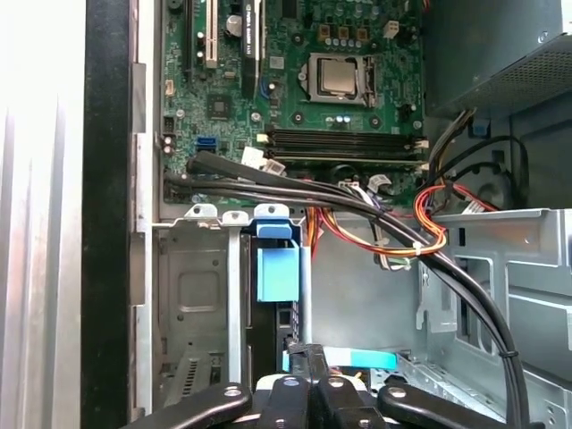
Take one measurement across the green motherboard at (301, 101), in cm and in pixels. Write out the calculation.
Physical size ≈ 24.3 cm
Edge pixels: (164, 101), (422, 101)
Apparent size = 422 - 164 = 258 px
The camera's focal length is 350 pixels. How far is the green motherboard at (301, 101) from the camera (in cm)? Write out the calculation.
Distance from the camera = focal length · physical size / apparent size = 350 · 24.3 / 258 = 33.0 cm
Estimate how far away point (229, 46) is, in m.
0.314
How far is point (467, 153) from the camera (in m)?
0.331
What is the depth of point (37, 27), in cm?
30.8
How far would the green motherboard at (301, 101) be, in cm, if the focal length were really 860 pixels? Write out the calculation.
Distance from the camera = focal length · physical size / apparent size = 860 · 24.3 / 258 = 81.0 cm
